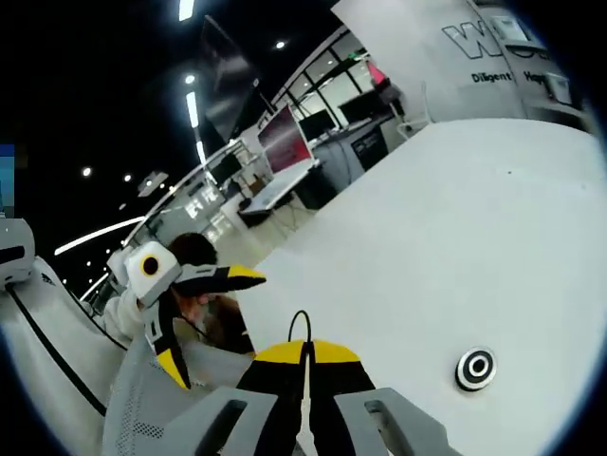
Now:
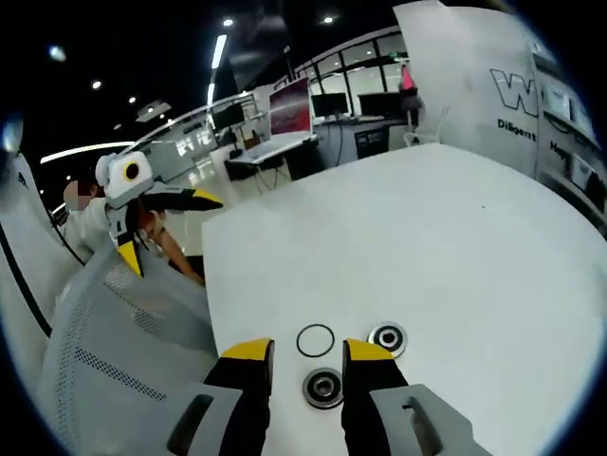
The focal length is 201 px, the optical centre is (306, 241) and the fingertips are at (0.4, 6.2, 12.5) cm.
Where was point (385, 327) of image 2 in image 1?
[473, 353]
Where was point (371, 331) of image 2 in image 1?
[459, 362]
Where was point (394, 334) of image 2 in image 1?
[483, 360]
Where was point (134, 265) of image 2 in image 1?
[175, 377]
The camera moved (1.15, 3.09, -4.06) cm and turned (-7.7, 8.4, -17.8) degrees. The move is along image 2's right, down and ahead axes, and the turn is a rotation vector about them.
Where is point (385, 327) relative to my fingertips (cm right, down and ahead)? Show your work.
In image 1: (473, 353)
Lens distortion: too large to triangulate
Estimated depth ≈ 18.5 cm
Right of the camera ≈ 8.3 cm
Down from the camera ≈ 9.0 cm
From the fingertips = (right, down, depth) − fingertips = (8.3, 9.0, 18.5) − (0.4, 6.2, 12.5) = (7.9, 2.8, 6.0) cm
Between the fingers? no
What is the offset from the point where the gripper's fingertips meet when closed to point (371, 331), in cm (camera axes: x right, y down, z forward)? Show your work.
In image 1: (459, 362)
Lens distortion: too large to triangulate
Estimated depth ≈ 18.7 cm
Right of the camera ≈ 6.8 cm
Down from the camera ≈ 9.3 cm
From the fingertips = (right, down, depth) − fingertips = (6.8, 9.3, 18.7) − (0.4, 6.2, 12.5) = (6.4, 3.1, 6.2) cm
Between the fingers? no
